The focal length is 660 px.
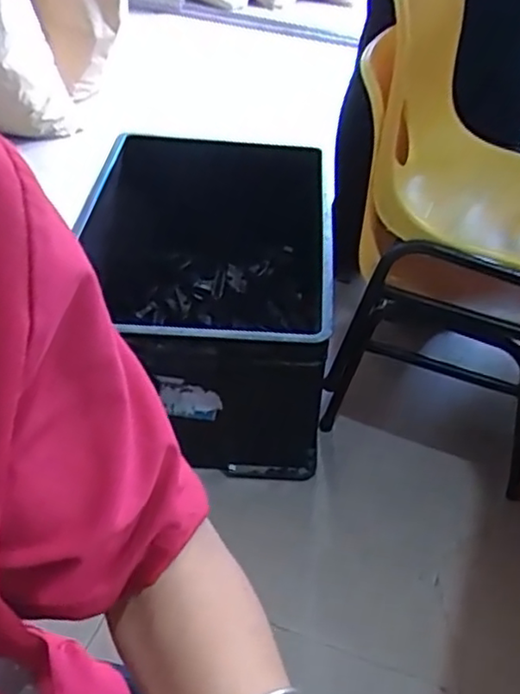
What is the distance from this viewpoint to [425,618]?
2.916 feet

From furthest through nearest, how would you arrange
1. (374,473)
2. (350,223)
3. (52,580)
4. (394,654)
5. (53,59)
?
1. (53,59)
2. (350,223)
3. (374,473)
4. (394,654)
5. (52,580)

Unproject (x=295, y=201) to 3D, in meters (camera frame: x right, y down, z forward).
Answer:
(0.070, -0.275, 1.301)

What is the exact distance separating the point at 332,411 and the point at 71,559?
3.005 feet

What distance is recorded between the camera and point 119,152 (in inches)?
50.34

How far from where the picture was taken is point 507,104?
101.3cm

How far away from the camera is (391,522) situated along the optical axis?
1.006m

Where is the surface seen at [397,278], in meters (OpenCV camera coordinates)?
(0.188, -0.092, 0.906)

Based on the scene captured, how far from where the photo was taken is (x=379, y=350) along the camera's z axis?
101.1cm

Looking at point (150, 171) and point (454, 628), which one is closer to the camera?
point (454, 628)

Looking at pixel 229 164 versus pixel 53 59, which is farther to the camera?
pixel 53 59

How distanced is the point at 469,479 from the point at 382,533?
19.5 cm

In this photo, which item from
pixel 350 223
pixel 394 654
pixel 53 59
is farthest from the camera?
pixel 53 59

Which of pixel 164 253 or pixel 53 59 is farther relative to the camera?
pixel 53 59

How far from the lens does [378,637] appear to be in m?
0.859

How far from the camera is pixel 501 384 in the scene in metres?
0.949

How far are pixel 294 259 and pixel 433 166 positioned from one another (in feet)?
1.121

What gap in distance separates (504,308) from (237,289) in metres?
0.585

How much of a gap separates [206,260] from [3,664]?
113.5 cm

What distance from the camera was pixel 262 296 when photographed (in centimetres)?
130.8

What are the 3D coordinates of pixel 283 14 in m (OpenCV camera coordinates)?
(0.095, -1.254, 2.675)

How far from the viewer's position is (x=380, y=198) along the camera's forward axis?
89.5 cm

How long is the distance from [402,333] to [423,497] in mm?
282
